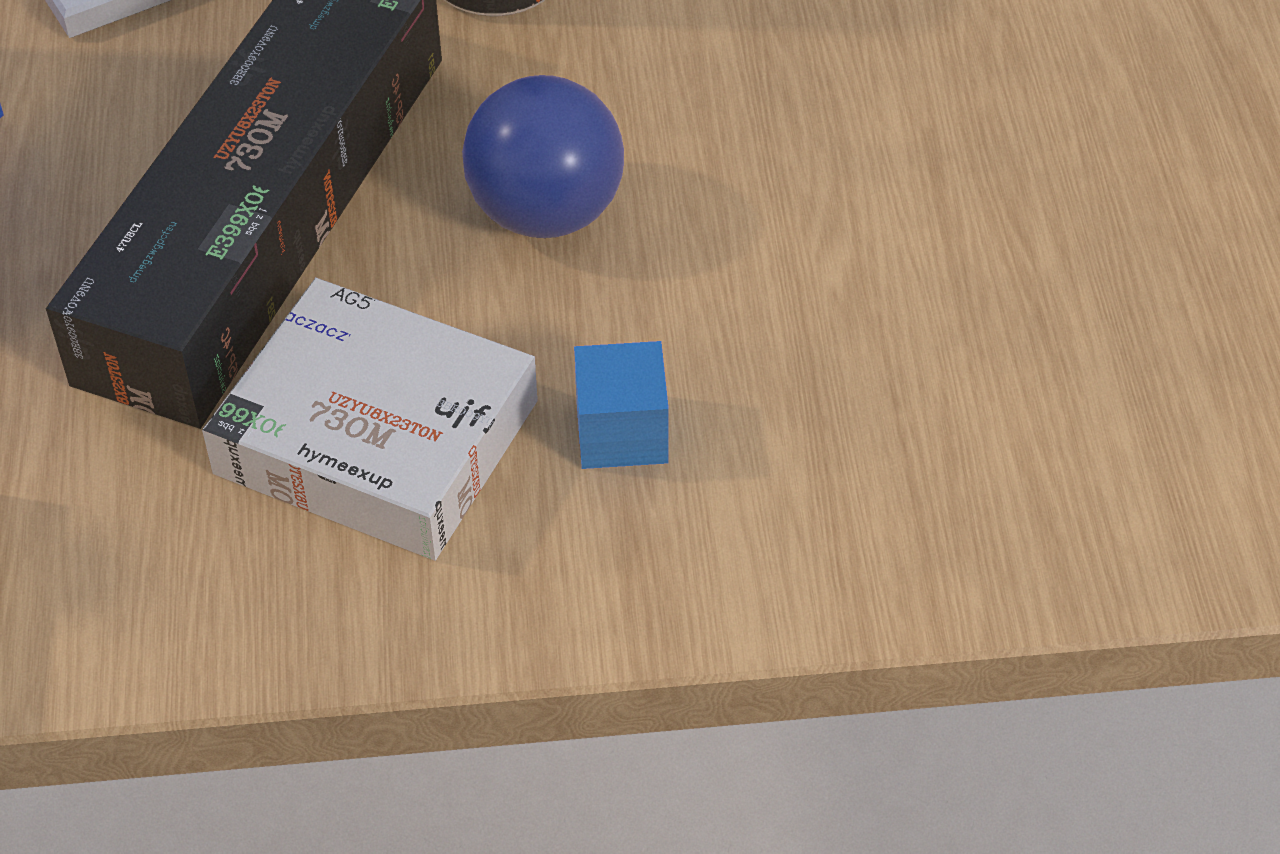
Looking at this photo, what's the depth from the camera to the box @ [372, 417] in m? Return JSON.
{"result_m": 0.771}

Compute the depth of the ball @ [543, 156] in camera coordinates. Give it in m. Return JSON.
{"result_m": 0.811}

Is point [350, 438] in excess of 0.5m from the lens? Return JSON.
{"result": true}

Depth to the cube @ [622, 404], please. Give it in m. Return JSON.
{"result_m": 0.769}

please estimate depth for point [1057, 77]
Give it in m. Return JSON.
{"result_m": 0.903}

